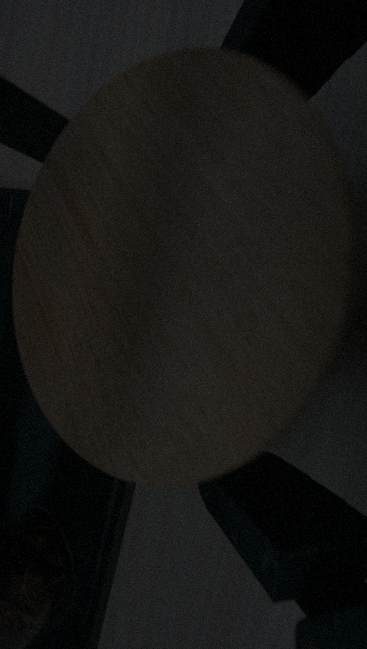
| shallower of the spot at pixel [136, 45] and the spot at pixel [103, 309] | spot at pixel [103, 309] |
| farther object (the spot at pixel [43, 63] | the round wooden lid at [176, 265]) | spot at pixel [43, 63] |
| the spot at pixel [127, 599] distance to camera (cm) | 17.1 |
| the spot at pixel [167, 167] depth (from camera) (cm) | 6.2 |
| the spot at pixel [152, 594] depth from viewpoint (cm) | 16.2 |
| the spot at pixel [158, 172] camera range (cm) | 6.3 |
